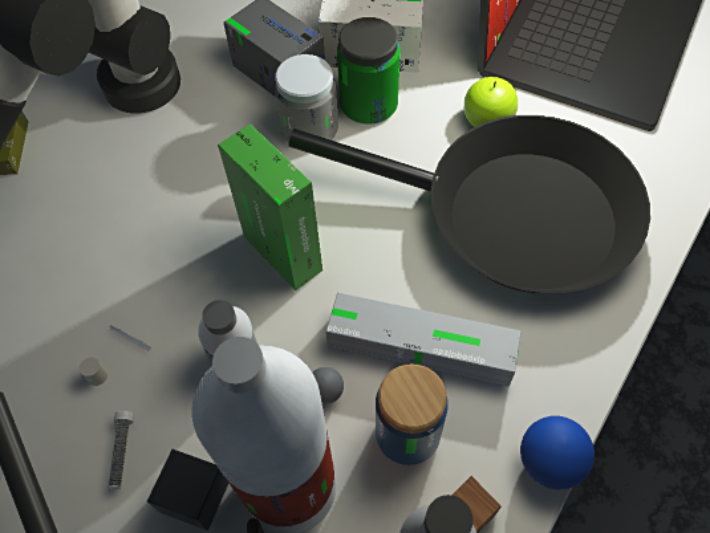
Point (288, 59) lies at roughly 86.1cm from the camera.
Measured from the camera, the farther of point (604, 4) and the bolt seen at (120, 447) is point (604, 4).
Of point (629, 415) and the box seen at (274, 206), the lower depth value goes to the box seen at (274, 206).
From where the picture was taken, point (589, 206) is about 85.8cm away.
For point (648, 43) versus point (539, 325), closer to the camera is point (539, 325).
